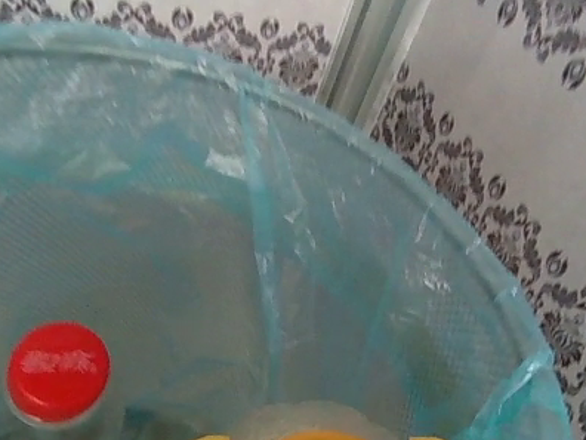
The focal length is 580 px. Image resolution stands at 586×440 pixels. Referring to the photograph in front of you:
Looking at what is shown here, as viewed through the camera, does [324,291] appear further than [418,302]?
Yes

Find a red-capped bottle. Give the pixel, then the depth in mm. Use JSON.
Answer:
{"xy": [56, 371], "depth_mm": 176}

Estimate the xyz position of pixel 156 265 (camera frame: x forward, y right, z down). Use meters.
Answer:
(0.263, -0.061, 0.021)

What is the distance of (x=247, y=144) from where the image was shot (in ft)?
0.792

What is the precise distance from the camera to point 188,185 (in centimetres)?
24.9

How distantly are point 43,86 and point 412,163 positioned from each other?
26.0 cm

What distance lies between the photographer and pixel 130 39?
0.768ft

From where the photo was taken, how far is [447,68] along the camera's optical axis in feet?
1.222

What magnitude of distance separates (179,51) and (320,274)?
108 millimetres

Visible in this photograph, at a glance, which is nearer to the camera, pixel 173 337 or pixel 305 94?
pixel 173 337

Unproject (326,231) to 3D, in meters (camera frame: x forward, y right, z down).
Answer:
(0.244, 0.014, 0.005)

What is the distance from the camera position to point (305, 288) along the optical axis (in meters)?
0.259

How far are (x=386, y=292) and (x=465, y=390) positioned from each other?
0.172 feet

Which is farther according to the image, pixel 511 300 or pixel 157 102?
pixel 157 102

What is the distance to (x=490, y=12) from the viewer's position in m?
0.336

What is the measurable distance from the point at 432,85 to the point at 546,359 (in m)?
0.249

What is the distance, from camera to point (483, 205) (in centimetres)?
35.1

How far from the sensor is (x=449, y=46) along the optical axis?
370mm
